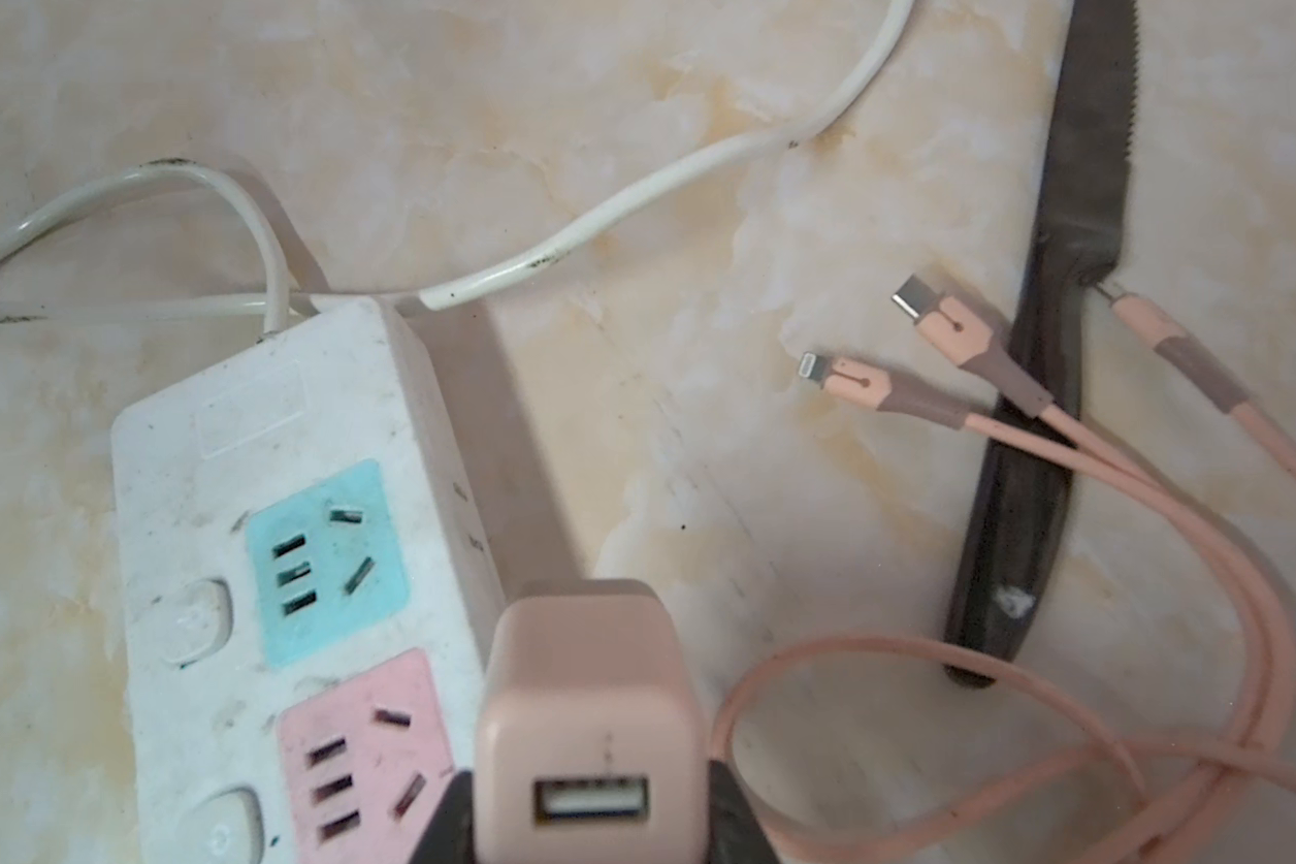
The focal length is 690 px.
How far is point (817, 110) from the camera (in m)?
0.204
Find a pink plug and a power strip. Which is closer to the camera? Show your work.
Pink plug: pixel (582, 666), depth ≈ 8.1 cm
Power strip: pixel (197, 507), depth ≈ 16.3 cm
Compare the depths: 8.1 < 16.3
Closer: pink plug
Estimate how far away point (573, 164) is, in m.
0.218
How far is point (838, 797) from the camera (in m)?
0.143
